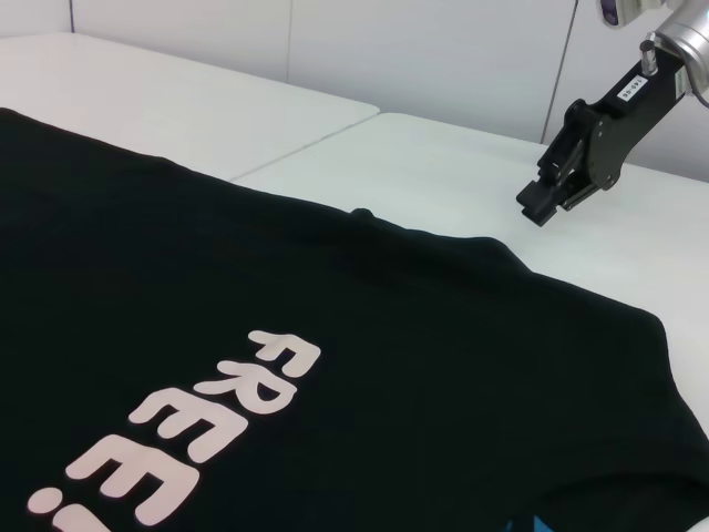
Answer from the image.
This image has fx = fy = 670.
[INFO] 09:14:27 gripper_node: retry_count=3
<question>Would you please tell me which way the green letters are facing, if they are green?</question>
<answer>They're pale pink, not green.</answer>
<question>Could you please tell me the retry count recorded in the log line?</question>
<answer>3 retries</answer>
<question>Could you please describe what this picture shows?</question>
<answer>A black piece of fabric with pale printed lettering lies on a white surface, with a black and silver robot gripper above it at the upper right.</answer>
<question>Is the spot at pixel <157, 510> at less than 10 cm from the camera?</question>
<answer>Nope.</answer>
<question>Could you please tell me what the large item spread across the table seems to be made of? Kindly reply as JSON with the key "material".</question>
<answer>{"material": "fabric"}</answer>
